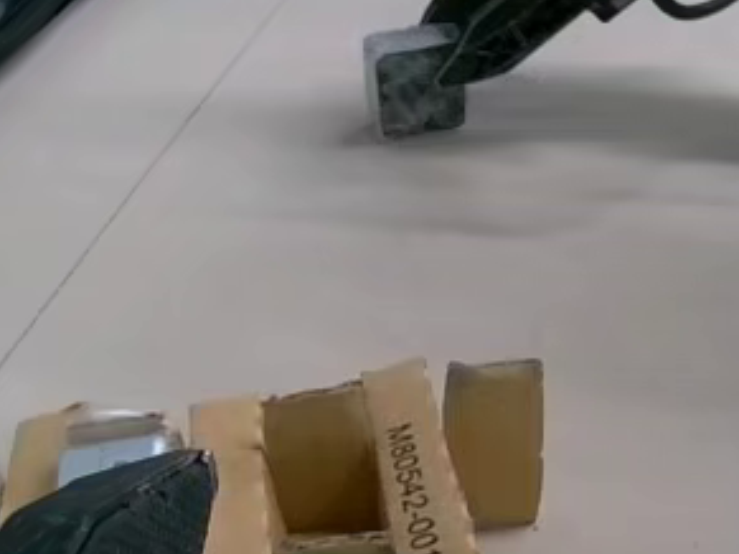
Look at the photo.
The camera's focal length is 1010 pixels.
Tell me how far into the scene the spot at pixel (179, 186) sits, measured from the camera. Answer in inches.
16.9 inches
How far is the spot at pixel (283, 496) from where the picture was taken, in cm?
23.5 centimeters
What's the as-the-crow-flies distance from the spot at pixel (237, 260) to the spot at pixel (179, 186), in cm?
6.7 centimeters
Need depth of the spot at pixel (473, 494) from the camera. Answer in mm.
244 millimeters
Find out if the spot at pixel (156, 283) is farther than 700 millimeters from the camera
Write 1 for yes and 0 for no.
0
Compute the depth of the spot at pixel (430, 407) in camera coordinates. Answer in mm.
233 millimeters
